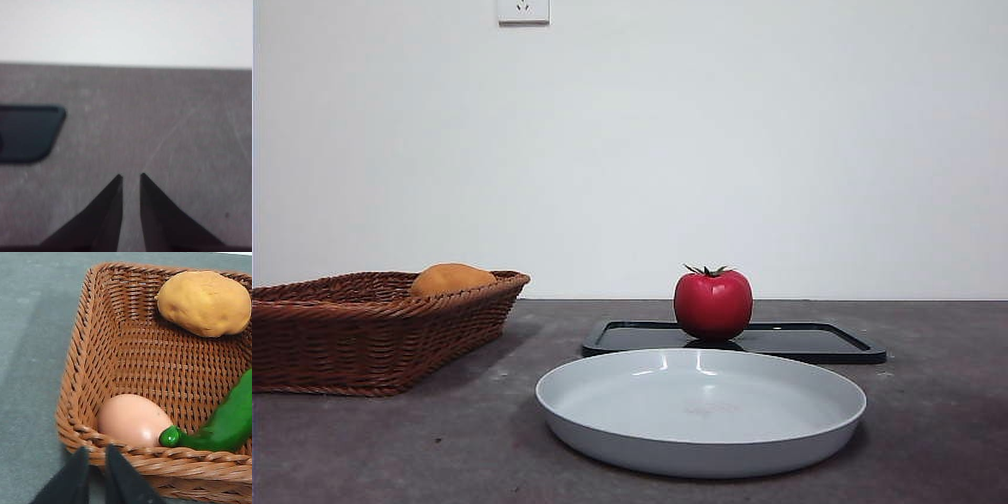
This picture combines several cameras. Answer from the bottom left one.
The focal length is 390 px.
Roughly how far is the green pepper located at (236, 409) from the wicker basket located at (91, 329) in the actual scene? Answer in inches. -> Roughly 4.9 in.
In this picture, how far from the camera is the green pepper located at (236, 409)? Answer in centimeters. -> About 27.4 cm from the camera.
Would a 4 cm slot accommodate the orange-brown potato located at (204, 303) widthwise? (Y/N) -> N
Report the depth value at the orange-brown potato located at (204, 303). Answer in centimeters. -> Estimated at 37.2 cm.
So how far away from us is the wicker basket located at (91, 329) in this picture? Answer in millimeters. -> Estimated at 309 mm.
